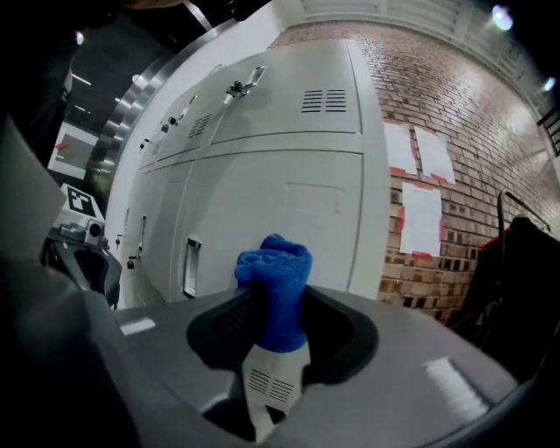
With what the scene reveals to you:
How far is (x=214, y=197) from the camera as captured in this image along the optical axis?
186mm

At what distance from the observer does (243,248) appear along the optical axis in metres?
0.156

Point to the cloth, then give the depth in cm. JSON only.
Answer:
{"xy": [276, 276], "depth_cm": 8.6}

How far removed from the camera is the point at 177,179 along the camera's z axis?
0.239 meters

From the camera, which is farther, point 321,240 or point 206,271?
point 206,271

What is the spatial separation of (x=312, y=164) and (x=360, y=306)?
14.0 cm

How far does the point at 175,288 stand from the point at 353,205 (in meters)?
0.321

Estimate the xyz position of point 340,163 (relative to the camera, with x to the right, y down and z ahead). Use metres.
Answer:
(0.065, -0.063, 0.132)

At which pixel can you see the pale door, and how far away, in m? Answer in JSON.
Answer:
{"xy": [289, 209], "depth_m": 0.144}

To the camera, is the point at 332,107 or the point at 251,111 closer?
the point at 332,107

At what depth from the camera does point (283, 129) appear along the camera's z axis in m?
0.165

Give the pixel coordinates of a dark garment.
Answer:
[524, 262]

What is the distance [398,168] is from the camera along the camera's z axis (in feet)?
1.460

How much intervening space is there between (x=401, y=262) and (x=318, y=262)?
0.528 m

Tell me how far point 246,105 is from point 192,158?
0.152 meters

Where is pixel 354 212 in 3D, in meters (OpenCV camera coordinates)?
(0.072, -0.008, 0.120)

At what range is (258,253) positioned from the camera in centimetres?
11.2

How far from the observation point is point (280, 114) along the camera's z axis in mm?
172

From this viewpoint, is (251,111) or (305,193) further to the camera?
(251,111)

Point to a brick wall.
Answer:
(454, 131)

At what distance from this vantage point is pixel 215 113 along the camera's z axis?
23.7 centimetres
